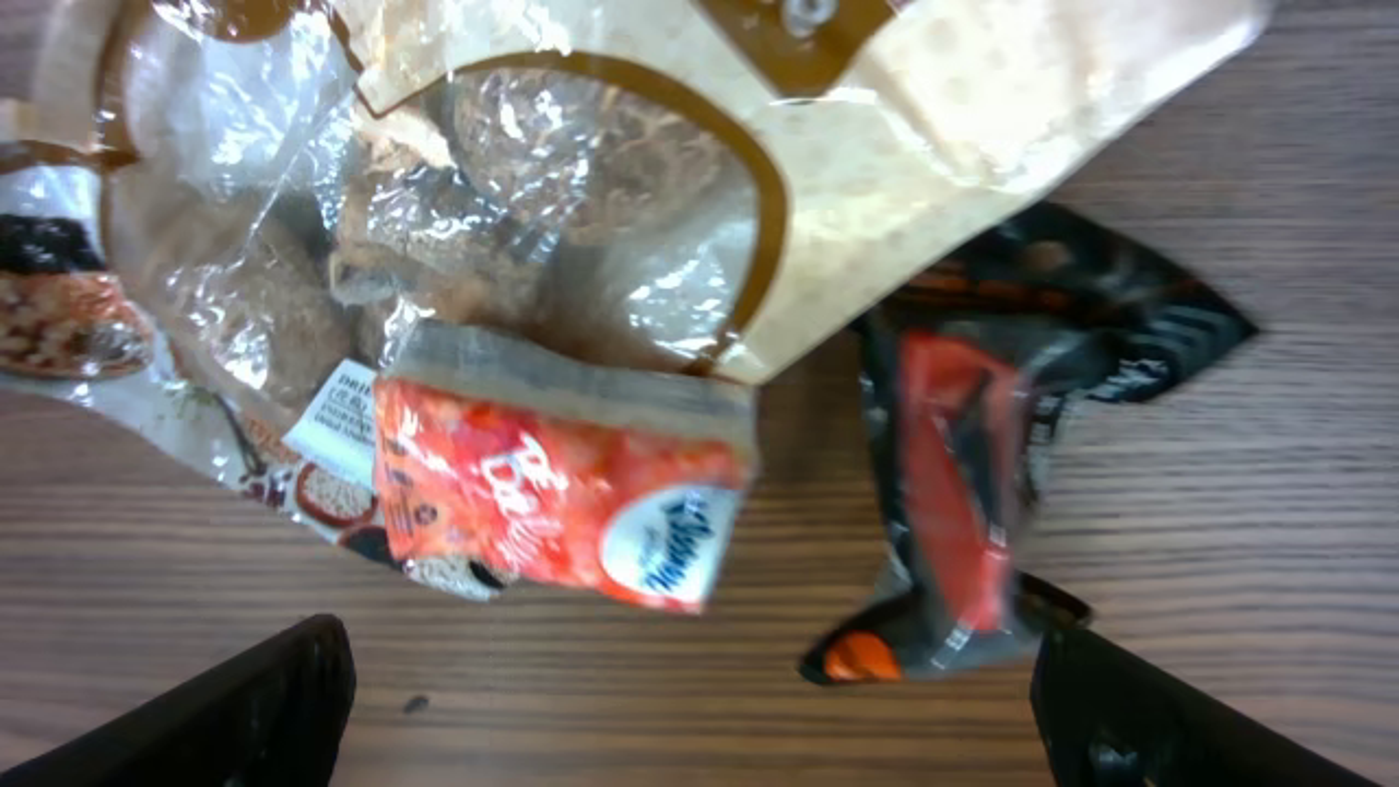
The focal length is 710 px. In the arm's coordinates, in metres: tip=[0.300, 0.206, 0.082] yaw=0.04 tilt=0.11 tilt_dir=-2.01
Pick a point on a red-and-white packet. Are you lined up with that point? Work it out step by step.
Red-and-white packet: pixel (565, 468)
Going straight down, the gripper lands at: (703, 486)
Offset right in the picture ≈ -0.024 m
Offset up in the picture ≈ 0.005 m
Picture right, in the arm's axes = (cos(yaw), sin(yaw)) = (cos(0.04), sin(0.04)) = (0.999, 0.040)
Picture up, in the arm's axes = (-sin(yaw), cos(yaw)) = (-0.040, 0.999)
Move = offset right × picture right + offset up × picture up = -0.024 × (0.999, 0.040) + 0.005 × (-0.040, 0.999) = (-0.024, 0.004) m
Target = tip + move = (0.300, 0.206) + (-0.024, 0.004) = (0.276, 0.210) m
Length of the move = √((-0.024)² + 0.004²) = 0.024 m
Lined up (within 0.02 m)? 0.024 ≥ 0.02, so no
